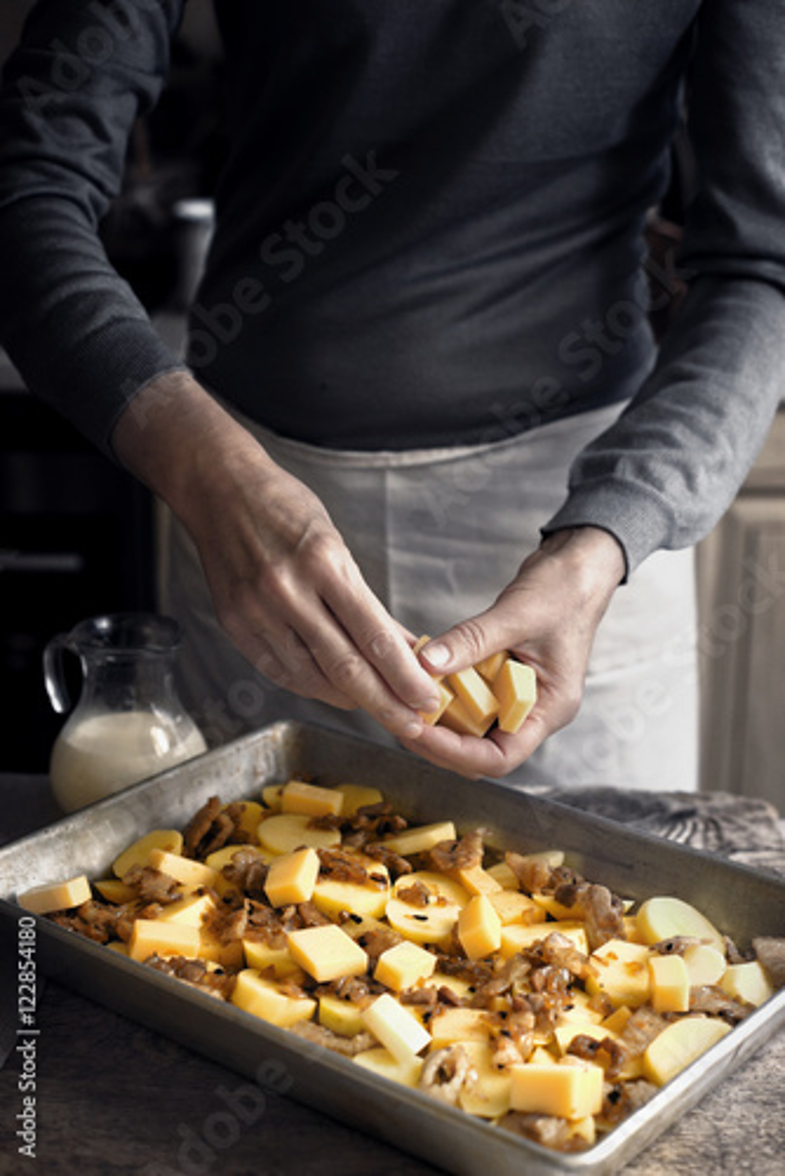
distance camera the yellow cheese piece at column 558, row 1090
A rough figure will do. The camera is 91 centimeters from the yellow cheese piece at column 558, row 1090.
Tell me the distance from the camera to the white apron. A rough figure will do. Approximately 144 centimeters.
